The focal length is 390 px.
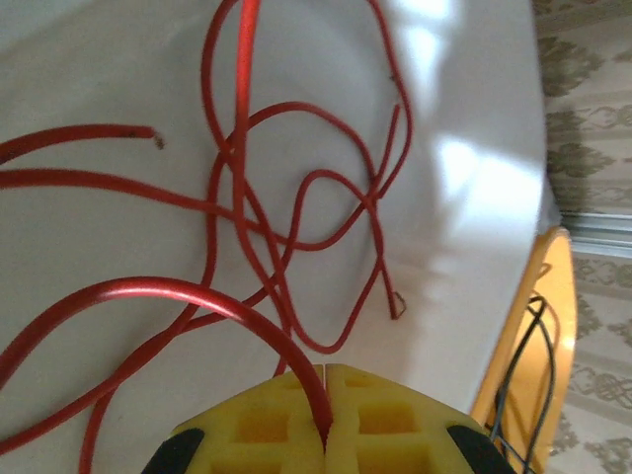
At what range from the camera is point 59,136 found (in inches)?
3.69

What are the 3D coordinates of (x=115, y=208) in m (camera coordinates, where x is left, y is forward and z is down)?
(0.056, 0.105, -0.008)

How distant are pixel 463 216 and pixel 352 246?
65mm

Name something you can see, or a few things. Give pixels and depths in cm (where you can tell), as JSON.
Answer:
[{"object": "white tub", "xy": [89, 69], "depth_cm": 9.7}, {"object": "red cable", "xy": [178, 286]}]

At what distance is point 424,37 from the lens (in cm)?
16.7

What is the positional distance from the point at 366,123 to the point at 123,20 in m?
0.11

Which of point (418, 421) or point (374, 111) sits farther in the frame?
point (374, 111)

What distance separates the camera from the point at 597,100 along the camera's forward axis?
0.32 meters

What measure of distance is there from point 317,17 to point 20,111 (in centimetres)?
10.6

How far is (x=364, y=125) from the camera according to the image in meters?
0.18

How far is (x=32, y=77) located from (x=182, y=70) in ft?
0.13

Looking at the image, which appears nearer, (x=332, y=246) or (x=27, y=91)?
(x=27, y=91)

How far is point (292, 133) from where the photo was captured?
0.15 meters

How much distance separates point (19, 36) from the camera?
8.7cm

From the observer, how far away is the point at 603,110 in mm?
330

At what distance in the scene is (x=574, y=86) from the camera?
318 millimetres

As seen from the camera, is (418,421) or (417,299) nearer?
(418,421)

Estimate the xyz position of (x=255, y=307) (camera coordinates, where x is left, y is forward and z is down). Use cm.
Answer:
(2.4, 14.4, 2.6)
